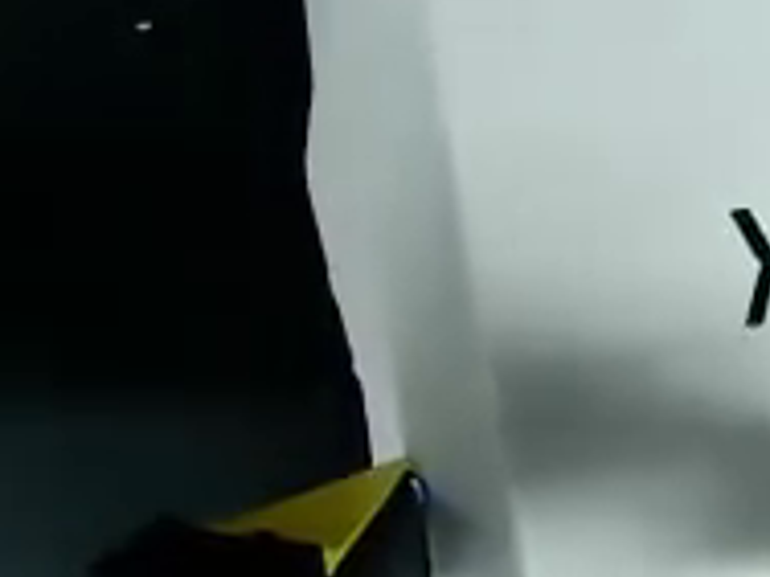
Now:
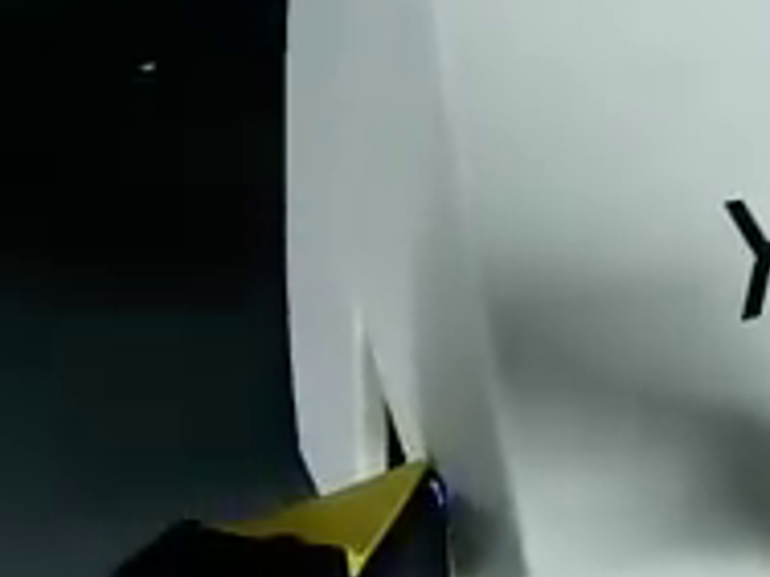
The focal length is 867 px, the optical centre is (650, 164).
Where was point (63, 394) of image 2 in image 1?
[60, 433]
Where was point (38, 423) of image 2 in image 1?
[35, 464]
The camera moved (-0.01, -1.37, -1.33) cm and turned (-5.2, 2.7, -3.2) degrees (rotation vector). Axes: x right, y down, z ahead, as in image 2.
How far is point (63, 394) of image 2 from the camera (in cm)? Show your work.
Same point in image 1: (60, 433)
Lens distortion: too large to triangulate
Depth by eye ≈ 13.6 cm
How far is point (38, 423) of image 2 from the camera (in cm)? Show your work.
Same point in image 1: (35, 464)
Lens distortion: too large to triangulate
Depth by eye ≈ 13.4 cm
